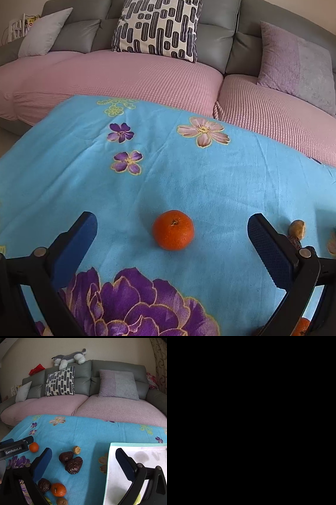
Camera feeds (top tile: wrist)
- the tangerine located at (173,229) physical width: 3.9 centimetres.
